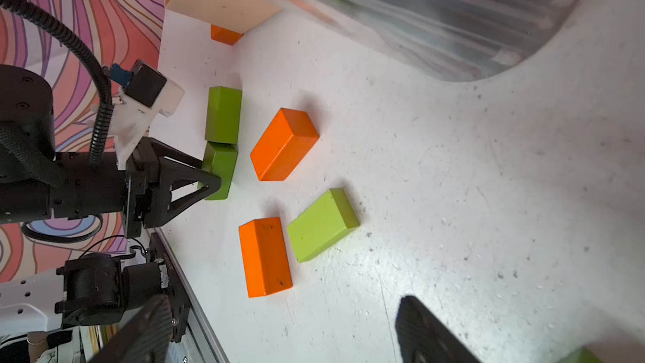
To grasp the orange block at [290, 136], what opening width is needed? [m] Looks like 0.038 meters.
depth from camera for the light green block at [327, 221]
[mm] Somewhere near 213 millimeters.
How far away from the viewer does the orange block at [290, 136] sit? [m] 0.231 meters from the camera.
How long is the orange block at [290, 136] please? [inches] Probably 2.7 inches.
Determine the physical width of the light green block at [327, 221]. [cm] The light green block at [327, 221]: about 3.2 centimeters.
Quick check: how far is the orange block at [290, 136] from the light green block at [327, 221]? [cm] Looks like 6.7 centimeters.
